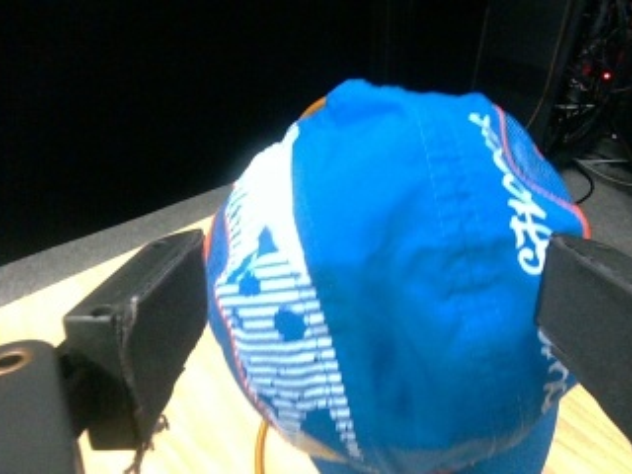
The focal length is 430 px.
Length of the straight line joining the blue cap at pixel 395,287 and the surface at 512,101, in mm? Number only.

1359

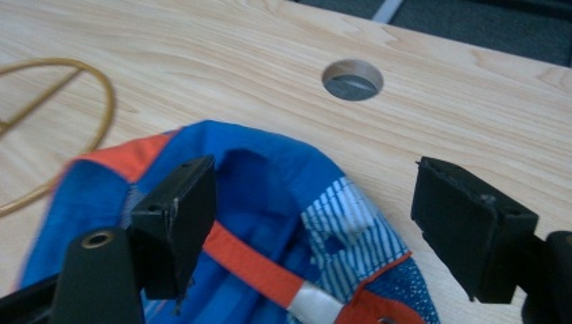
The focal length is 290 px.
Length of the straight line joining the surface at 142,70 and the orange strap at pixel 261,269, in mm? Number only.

210

